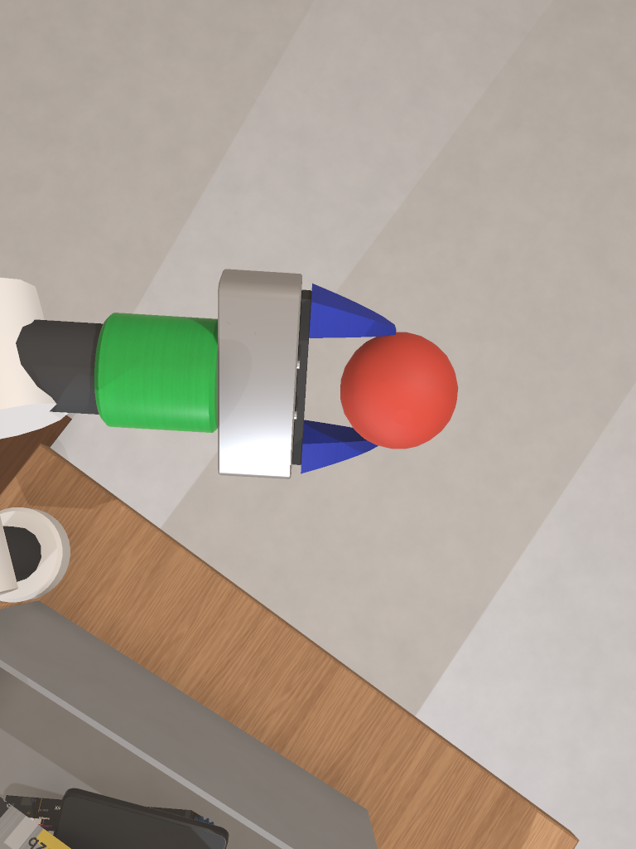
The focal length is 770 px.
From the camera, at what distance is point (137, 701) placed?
0.674 meters

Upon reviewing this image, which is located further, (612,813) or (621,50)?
(621,50)

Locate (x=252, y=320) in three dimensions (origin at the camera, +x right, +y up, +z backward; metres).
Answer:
(-0.037, 0.059, -0.432)

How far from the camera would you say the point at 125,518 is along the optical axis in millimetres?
815

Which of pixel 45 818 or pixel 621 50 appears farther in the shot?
pixel 621 50

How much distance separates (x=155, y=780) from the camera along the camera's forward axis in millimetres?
773

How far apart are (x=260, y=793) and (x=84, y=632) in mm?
261

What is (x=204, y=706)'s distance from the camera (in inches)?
30.97

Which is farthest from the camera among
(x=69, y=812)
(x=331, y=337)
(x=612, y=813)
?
(x=612, y=813)

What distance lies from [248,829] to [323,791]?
91 mm

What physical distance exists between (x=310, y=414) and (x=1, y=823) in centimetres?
101.4

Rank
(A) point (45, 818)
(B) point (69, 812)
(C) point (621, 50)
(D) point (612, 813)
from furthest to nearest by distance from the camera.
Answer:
(C) point (621, 50), (D) point (612, 813), (A) point (45, 818), (B) point (69, 812)

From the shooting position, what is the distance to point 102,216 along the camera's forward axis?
1605 millimetres

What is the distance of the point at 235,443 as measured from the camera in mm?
473

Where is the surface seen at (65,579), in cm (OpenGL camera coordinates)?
(-26.5, -16.2, -80.4)

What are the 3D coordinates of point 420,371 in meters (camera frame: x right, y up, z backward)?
(0.058, 0.030, -0.434)

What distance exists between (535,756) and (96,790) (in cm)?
97.9

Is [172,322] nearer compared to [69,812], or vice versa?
[172,322]

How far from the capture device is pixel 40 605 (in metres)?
0.784

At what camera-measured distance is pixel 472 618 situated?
150.0cm

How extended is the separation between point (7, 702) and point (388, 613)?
33.57 inches

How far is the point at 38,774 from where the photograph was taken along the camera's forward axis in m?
0.771

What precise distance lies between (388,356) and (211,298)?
119.6 centimetres
